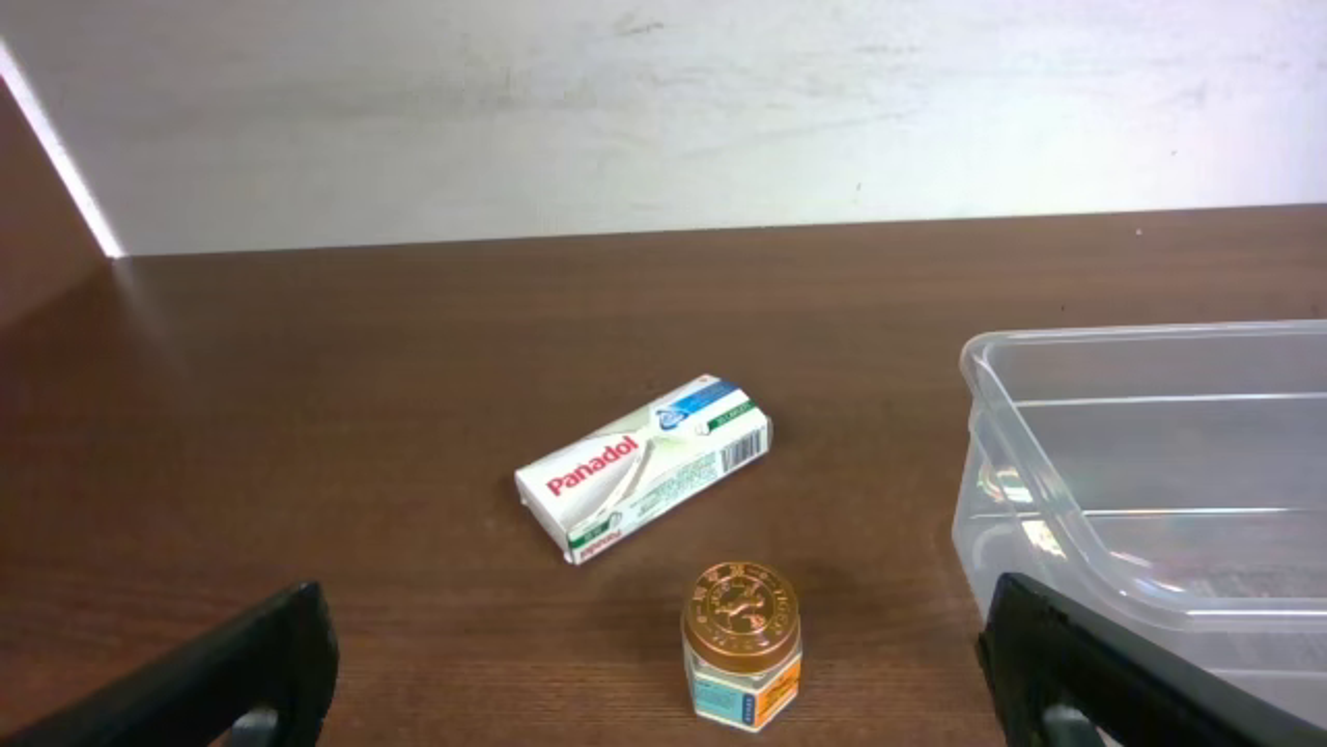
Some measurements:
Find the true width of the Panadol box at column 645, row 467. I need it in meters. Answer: 0.052
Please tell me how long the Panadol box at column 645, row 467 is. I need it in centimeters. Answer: 12.4
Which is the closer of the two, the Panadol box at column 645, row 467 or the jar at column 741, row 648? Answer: jar
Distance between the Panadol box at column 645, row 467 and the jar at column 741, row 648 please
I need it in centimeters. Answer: 11.9
